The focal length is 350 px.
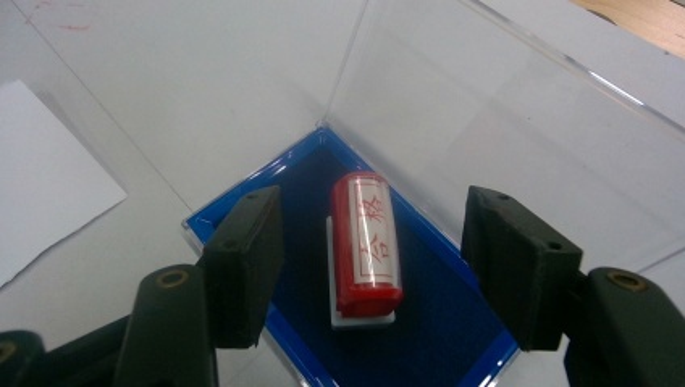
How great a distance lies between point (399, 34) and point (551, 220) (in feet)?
0.502

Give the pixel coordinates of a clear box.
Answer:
(500,104)

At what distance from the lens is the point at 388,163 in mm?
193

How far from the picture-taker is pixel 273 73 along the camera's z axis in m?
0.221

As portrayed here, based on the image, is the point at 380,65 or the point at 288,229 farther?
the point at 380,65

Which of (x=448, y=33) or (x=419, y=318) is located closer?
(x=419, y=318)

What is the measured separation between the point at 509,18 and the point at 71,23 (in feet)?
1.006

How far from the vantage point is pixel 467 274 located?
15.0cm

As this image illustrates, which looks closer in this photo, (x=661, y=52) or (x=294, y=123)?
(x=294, y=123)

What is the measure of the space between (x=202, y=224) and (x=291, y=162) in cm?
5.0

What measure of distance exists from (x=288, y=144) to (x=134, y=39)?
136 mm

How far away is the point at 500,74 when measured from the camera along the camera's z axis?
0.225 meters

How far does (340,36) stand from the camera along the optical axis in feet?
0.781

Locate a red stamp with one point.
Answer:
(367,242)

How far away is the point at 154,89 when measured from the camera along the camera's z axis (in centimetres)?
21.2

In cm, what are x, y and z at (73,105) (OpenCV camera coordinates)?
(-15.9, -5.2, 20.6)

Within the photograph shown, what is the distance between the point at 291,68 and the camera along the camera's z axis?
0.223 meters

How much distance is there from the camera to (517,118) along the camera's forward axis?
8.23 inches

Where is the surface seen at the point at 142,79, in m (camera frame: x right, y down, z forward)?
(-0.123, -0.070, 0.216)
